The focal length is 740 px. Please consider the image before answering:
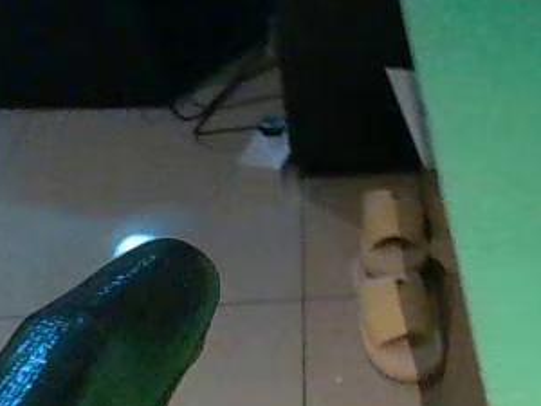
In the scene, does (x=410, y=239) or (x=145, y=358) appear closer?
(x=145, y=358)

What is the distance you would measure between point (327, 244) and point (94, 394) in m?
1.043

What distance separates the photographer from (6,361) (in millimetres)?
73

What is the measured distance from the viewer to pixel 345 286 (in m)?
1.045

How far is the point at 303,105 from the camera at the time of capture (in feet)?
3.609

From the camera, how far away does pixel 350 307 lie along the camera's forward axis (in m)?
1.016

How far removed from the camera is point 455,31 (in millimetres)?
484

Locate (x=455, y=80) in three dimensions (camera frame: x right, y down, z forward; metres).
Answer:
(0.112, -0.074, 0.438)

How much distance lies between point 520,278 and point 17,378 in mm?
278

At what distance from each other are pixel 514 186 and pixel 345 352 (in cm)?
63.7

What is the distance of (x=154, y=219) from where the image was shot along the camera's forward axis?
1192mm

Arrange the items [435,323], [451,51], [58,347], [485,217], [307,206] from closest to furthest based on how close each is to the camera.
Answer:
1. [58,347]
2. [485,217]
3. [451,51]
4. [435,323]
5. [307,206]

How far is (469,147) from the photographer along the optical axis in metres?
0.388

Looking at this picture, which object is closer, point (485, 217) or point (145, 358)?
point (145, 358)

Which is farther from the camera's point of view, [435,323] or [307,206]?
[307,206]

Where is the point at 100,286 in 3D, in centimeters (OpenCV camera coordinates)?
(-2.0, 1.0, 8.8)

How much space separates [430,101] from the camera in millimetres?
424

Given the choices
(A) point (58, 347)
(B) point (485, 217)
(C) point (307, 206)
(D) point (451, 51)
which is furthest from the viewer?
(C) point (307, 206)

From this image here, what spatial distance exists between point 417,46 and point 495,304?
0.730ft

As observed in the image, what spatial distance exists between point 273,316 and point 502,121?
0.661 meters

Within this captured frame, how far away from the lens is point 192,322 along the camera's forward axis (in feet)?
0.331

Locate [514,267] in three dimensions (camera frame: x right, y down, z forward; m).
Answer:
(0.110, 0.029, 0.319)
